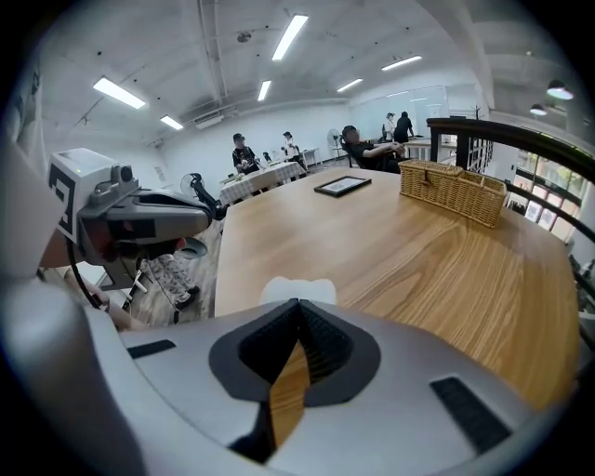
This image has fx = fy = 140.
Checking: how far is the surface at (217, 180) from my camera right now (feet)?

Approx. 15.9 ft

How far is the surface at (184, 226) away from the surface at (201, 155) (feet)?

Approx. 20.3 ft

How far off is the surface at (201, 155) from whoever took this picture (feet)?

Approx. 13.9 ft

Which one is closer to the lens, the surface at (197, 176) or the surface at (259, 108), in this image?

The surface at (197, 176)

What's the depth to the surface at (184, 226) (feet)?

Approx. 0.4 ft

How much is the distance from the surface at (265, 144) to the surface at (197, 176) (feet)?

Approx. 12.7 ft

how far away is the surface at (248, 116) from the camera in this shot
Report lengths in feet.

Approx. 13.9 ft

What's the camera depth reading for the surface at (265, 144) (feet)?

Approx. 16.2 ft

